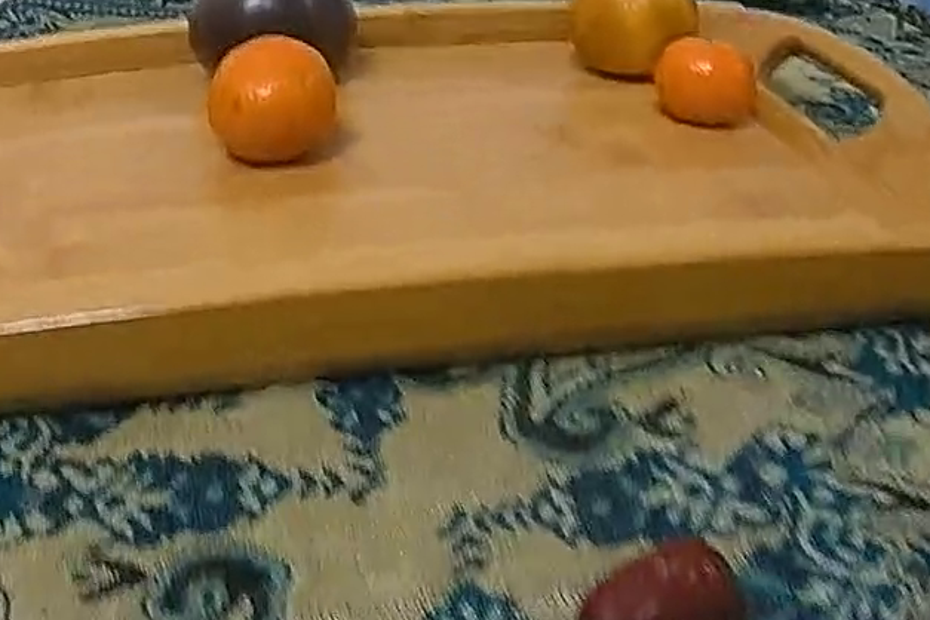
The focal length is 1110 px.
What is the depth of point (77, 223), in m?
0.310
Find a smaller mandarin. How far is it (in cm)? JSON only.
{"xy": [706, 82], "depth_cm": 38.1}
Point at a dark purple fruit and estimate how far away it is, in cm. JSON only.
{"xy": [269, 12], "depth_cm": 38.5}
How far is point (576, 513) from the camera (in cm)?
23.4
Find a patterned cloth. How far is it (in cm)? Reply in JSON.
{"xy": [281, 524], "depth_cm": 22.7}
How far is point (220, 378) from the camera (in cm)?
25.3
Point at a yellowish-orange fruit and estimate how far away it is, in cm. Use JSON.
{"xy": [632, 20], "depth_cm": 41.0}
